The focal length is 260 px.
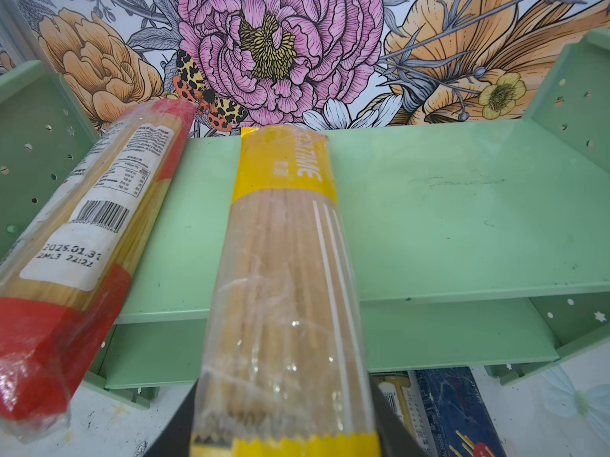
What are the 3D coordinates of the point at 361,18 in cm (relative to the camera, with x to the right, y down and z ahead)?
(8.1, -28.8, 37.5)

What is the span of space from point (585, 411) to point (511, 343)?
19.9 centimetres

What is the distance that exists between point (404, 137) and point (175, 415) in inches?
11.51

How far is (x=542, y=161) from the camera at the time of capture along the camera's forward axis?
0.261 metres

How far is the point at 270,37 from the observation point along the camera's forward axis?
1.332 ft

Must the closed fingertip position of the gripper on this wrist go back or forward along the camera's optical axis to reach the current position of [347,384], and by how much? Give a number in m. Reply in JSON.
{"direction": "back", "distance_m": 0.024}

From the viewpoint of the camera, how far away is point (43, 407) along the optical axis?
10.7 cm

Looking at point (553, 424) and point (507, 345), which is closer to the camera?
point (507, 345)

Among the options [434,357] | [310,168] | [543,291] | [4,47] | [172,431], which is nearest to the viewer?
[172,431]

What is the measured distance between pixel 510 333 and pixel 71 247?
41.5cm

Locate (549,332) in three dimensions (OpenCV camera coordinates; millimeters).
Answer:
(270, 108, 314)

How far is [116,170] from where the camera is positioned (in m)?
0.182

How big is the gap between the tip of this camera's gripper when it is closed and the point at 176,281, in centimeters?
10.9

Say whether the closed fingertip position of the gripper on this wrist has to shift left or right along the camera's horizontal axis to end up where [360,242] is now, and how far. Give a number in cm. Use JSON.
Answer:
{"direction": "right", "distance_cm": 4.8}

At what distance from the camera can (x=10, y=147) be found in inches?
7.15

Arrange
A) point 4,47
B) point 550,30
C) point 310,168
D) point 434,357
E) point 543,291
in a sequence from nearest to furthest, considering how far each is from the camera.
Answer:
point 310,168, point 543,291, point 434,357, point 550,30, point 4,47

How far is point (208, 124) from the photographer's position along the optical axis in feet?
1.747

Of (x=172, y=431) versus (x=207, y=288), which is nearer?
(x=172, y=431)

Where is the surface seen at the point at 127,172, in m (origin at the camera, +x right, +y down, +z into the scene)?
(-0.135, -0.040, 0.183)

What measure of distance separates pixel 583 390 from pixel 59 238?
62.3cm

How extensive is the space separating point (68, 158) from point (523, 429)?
61.7 cm

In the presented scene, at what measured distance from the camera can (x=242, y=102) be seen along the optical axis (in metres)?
0.487

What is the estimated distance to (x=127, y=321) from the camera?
6.18 inches

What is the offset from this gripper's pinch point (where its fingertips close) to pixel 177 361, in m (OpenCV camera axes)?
(-0.132, 0.089, 0.181)

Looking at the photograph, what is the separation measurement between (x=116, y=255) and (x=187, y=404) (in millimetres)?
125

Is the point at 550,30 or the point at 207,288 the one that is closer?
the point at 207,288

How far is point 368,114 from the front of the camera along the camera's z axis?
0.469 metres
